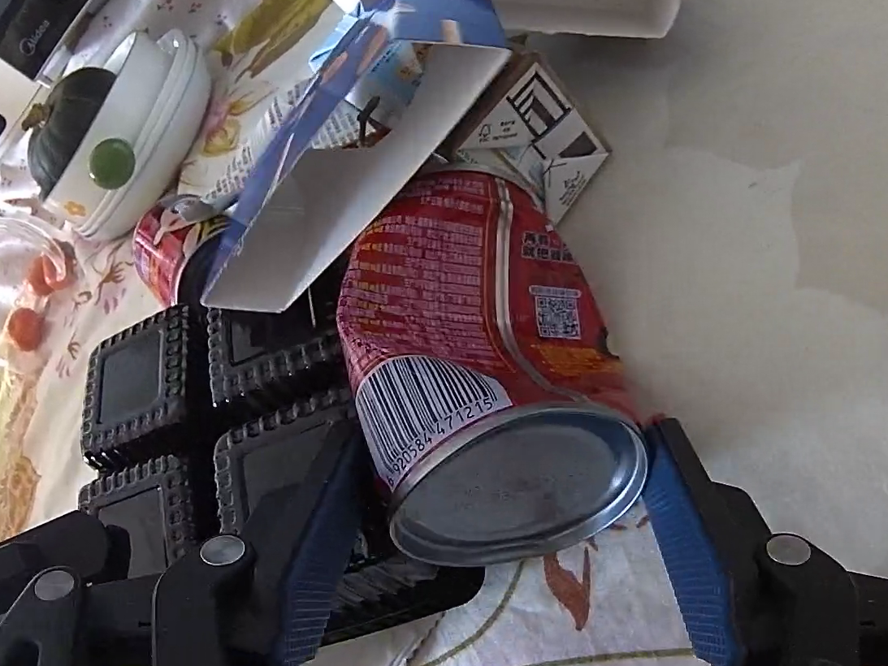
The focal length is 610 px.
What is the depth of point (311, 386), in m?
0.122
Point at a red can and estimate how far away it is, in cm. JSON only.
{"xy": [493, 403], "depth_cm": 8.9}
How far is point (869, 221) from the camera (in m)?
0.130
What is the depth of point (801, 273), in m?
0.135
